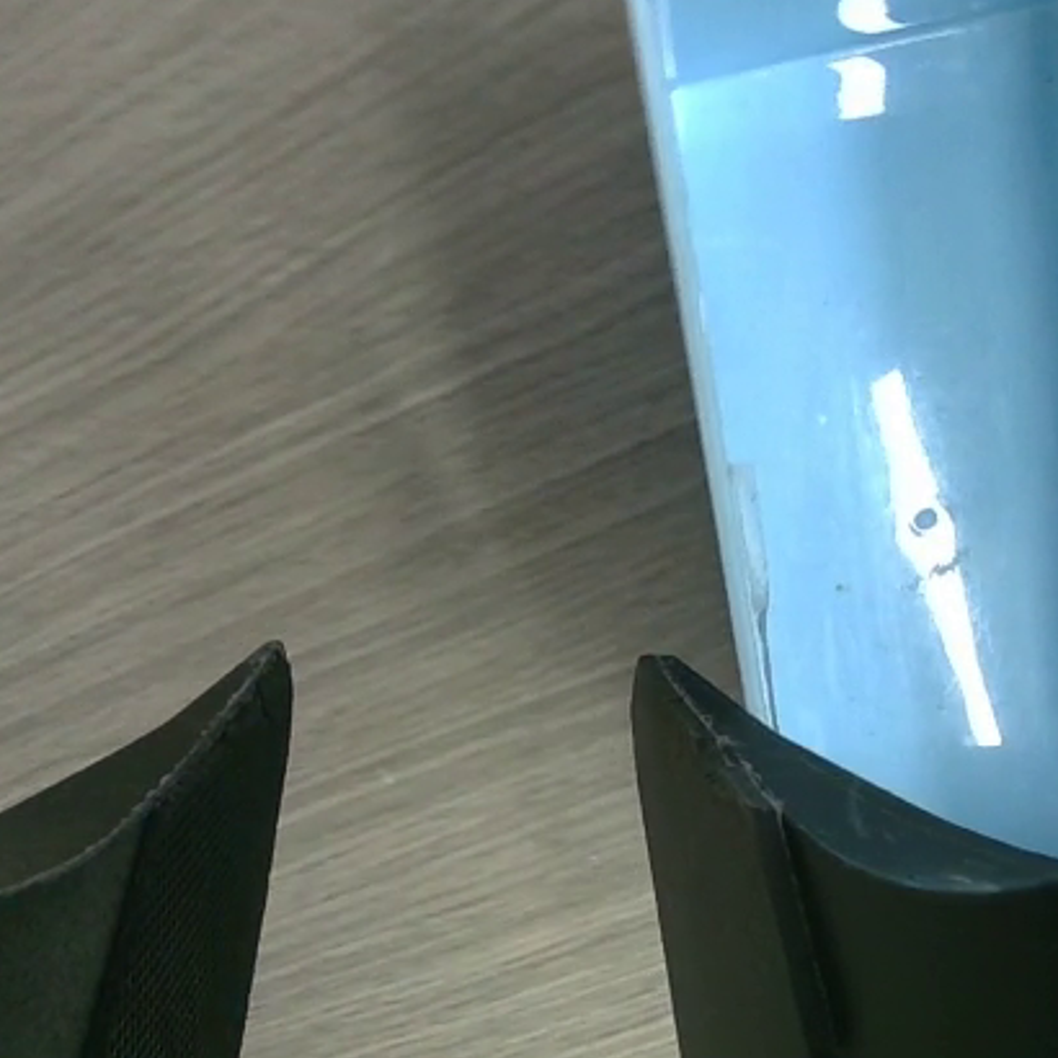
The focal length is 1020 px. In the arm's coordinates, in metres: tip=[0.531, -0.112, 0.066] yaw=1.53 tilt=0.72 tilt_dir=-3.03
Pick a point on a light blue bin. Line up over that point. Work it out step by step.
Light blue bin: pixel (989, 166)
Where the gripper would land: (507, 600)
Offset right in the picture ≈ 0.081 m
Offset up in the picture ≈ 0.077 m
Picture right, in the arm's axes = (cos(yaw), sin(yaw)) = (cos(1.53), sin(1.53)) = (0.041, 0.999)
Picture up, in the arm's axes = (-sin(yaw), cos(yaw)) = (-0.999, 0.041)
Move = offset right * picture right + offset up * picture up = 0.081 * (0.041, 0.999) + 0.077 * (-0.999, 0.041) = (-0.074, 0.084) m
Goal = tip + move = (0.531, -0.112) + (-0.074, 0.084) = (0.457, -0.028) m
Distance to move = sqrt((-0.074)^2 + 0.084^2) = 0.112 m
Lined up to begin with (within 0.02 m)? 0.112 >= 0.02, so no
